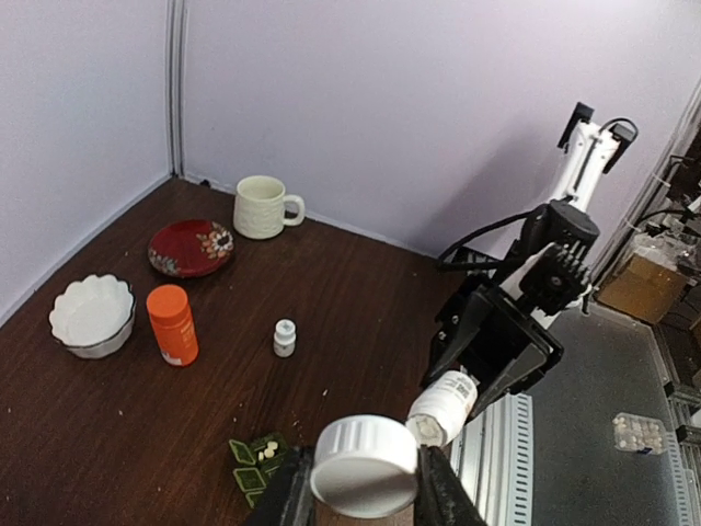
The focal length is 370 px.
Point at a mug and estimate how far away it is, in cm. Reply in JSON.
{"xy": [259, 207], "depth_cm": 63.0}
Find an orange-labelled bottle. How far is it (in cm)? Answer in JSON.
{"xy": [167, 301], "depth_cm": 39.3}
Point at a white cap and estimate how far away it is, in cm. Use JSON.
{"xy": [366, 457], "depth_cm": 7.7}
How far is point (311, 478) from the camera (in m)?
0.082
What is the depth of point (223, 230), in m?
0.648
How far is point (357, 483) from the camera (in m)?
0.080
